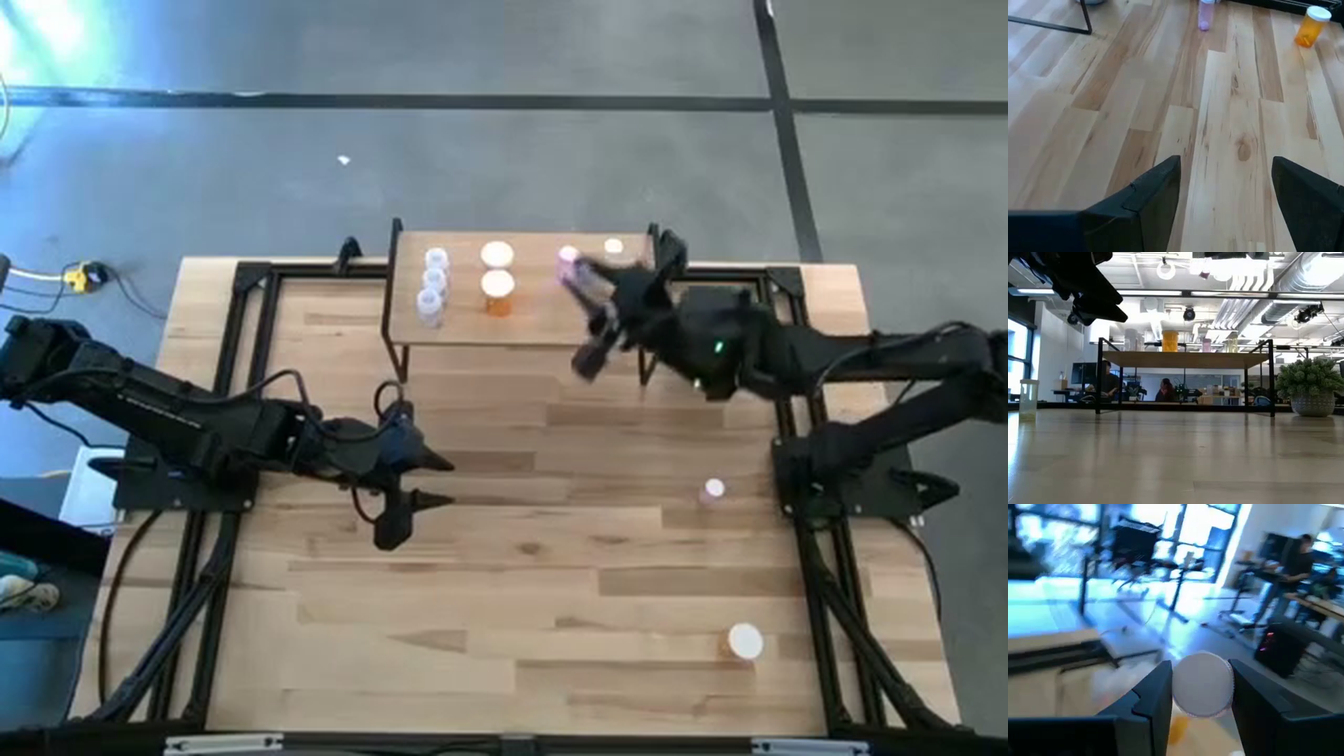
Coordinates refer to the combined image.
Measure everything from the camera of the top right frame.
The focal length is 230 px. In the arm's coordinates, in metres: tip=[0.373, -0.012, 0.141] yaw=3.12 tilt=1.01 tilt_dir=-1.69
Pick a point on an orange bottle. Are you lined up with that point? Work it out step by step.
Orange bottle: pixel (1311, 25)
Spot straight below the gripper: (1198, 239)
Offset right in the picture: about 0.205 m
Offset up in the picture: about 0.376 m
Picture right, in the arm's axes = (cos(yaw), sin(yaw)) = (cos(3.12), sin(3.12)) = (-1.000, 0.022)
Picture up, in the arm's axes = (-sin(yaw), cos(yaw)) = (-0.022, -1.000)
Move = offset right * picture right + offset up * picture up = 0.205 * (-1.000, 0.022) + 0.376 * (-0.022, -1.000) = (-0.213, -0.371) m
New position = tip + move = (0.373, -0.012) + (-0.213, -0.371) = (0.160, -0.383) m
Length of the move = sqrt((-0.213)^2 + (-0.371)^2) = 0.428 m
Lined up (within 0.02 m)? 0.428 >= 0.02, so no
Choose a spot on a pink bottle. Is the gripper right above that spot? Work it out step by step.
Pink bottle: pixel (1206, 14)
Spot straight below the gripper: (1198, 239)
Offset right in the picture: about 0.000 m
Offset up in the picture: about 0.383 m
Picture right, in the arm's axes = (cos(yaw), sin(yaw)) = (cos(3.12), sin(3.12)) = (-1.000, 0.022)
Picture up, in the arm's axes = (-sin(yaw), cos(yaw)) = (-0.022, -1.000)
Move = offset right * picture right + offset up * picture up = 0.000 * (-1.000, 0.022) + 0.383 * (-0.022, -1.000) = (-0.008, -0.383) m
New position = tip + move = (0.373, -0.012) + (-0.008, -0.383) = (0.365, -0.395) m
Length of the move = sqrt((-0.008)^2 + (-0.383)^2) = 0.383 m
Lined up (within 0.02 m)? 0.383 >= 0.02, so no
